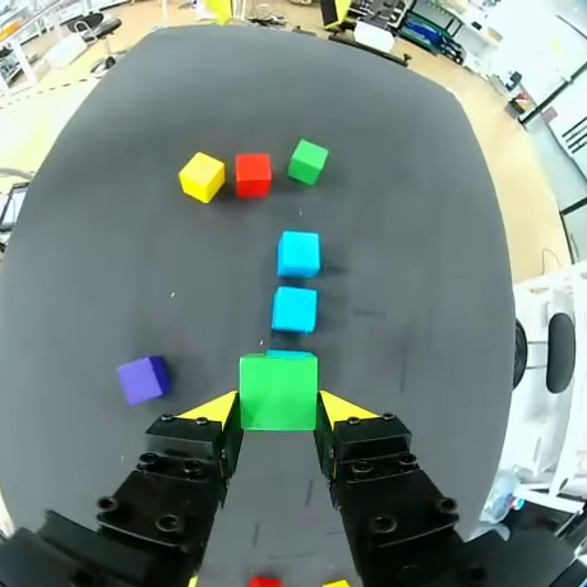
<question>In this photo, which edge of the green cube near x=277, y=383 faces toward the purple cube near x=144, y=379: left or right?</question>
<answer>left</answer>
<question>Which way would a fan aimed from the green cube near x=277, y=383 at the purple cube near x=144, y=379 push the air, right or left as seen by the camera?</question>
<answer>left</answer>
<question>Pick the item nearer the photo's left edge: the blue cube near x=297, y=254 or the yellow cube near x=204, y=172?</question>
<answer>the yellow cube</answer>
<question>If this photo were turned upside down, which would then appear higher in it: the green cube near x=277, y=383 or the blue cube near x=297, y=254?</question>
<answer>the green cube</answer>
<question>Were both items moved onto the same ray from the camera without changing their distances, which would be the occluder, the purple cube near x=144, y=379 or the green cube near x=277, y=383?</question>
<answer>the green cube</answer>
